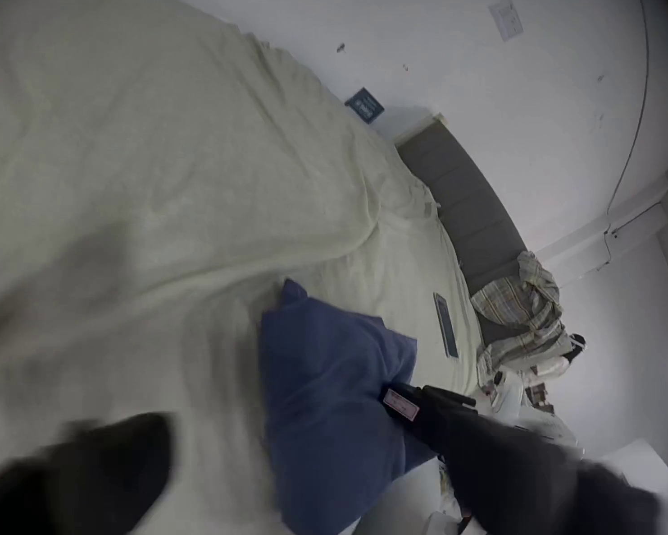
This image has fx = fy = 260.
> How far does pixel (x=413, y=282) lie from the point of view of this shot?
52.4 cm
> From where the camera stands, is pixel (x=384, y=403) or pixel (x=369, y=141) closer?
pixel (x=384, y=403)
> distance camera pixel (x=155, y=294)
13.4 cm
> How much is the distance from pixel (x=155, y=294) to pixel (x=369, y=141)?
85.6 cm
> how far away is pixel (x=224, y=450) from the camera in this shot
12.5 cm
> Now find how far pixel (x=224, y=450) is from pixel (x=413, y=282).
47.1 cm
